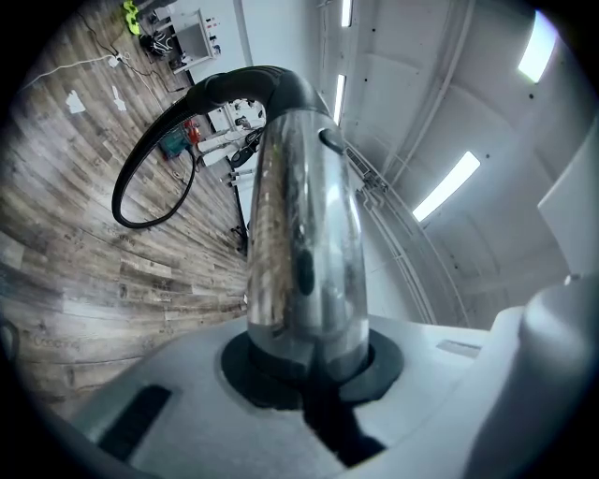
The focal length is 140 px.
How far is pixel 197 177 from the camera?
1759 millimetres

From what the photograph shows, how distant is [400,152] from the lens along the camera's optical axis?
2209 mm

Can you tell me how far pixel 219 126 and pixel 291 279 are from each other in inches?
190.36

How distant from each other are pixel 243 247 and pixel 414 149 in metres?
3.70

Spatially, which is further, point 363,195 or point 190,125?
point 363,195

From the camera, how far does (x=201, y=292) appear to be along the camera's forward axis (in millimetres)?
1127

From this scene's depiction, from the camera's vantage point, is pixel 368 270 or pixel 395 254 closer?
pixel 395 254

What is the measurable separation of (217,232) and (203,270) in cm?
81.8

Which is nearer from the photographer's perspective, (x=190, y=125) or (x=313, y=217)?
(x=313, y=217)

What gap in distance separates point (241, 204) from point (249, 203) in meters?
0.24

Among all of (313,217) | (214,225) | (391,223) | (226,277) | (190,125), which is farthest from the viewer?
(391,223)

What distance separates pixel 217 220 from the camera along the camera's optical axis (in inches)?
82.13

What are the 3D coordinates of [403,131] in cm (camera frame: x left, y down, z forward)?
(-179.2, -191.2, 189.4)

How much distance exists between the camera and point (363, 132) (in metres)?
2.78

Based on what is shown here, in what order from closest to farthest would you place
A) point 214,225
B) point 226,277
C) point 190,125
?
point 190,125
point 226,277
point 214,225

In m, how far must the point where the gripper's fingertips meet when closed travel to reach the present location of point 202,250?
1.76

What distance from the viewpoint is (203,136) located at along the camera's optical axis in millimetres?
2274

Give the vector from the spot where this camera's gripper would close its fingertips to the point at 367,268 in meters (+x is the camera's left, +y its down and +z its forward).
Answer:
(-1.316, 0.624, 2.708)

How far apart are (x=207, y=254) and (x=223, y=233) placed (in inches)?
28.56

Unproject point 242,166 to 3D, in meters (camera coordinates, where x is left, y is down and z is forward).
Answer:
(1.818, -2.071, 3.753)

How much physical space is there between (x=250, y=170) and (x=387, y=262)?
426.6 cm

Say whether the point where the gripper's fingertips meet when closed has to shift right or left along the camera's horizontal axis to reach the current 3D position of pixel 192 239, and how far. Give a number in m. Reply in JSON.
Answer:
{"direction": "left", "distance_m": 1.203}

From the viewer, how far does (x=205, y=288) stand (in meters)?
1.21

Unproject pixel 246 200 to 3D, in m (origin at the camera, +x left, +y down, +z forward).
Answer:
(1.572, -0.989, 3.636)

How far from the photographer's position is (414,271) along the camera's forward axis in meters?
2.17

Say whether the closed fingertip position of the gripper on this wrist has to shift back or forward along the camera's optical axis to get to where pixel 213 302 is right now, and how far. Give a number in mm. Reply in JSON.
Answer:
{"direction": "forward", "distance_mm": 1131}

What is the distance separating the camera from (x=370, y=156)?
300.4 centimetres
